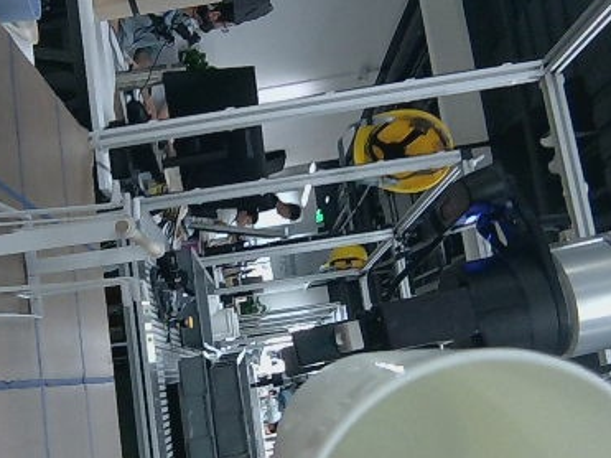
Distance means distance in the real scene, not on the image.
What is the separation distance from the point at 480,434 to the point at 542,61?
4.619 ft

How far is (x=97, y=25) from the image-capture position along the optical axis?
2.31 metres

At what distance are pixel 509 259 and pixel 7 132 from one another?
0.71 m

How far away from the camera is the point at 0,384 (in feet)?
2.60

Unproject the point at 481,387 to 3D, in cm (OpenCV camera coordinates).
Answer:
(4.2, 3.8, 18.6)

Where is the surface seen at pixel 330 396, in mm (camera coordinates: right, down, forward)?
(5, 37, 171)

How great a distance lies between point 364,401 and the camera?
0.491 ft

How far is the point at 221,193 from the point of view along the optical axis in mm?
2053

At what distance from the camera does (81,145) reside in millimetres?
1418

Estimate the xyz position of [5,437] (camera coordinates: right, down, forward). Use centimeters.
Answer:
(-32.1, 22.4, 78.6)

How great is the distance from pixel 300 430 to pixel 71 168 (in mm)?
1224

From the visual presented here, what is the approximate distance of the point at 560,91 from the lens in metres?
1.50

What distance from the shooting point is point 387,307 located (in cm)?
43.6

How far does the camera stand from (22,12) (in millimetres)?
1077

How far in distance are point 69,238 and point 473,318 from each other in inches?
17.01

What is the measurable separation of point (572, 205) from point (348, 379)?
1.39 metres

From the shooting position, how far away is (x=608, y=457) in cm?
17.4
